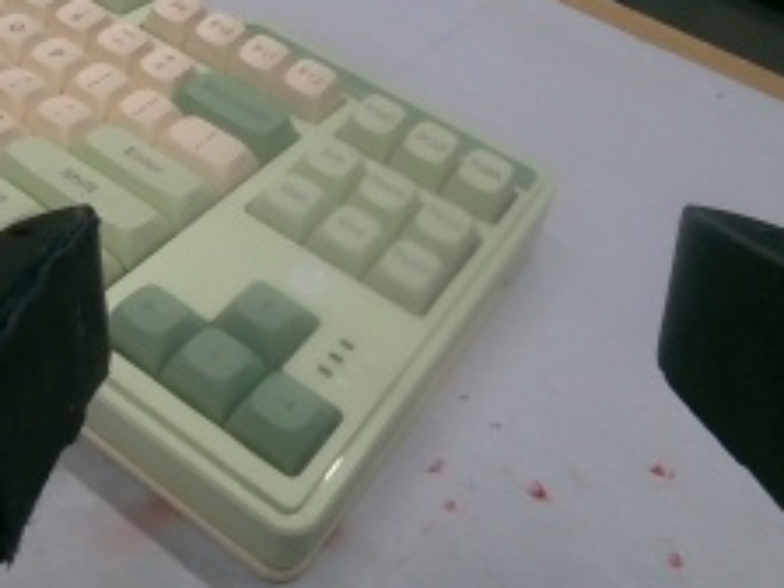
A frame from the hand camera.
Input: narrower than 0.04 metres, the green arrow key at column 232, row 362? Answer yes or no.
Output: yes
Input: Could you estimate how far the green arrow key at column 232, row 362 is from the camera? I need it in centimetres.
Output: 17 centimetres
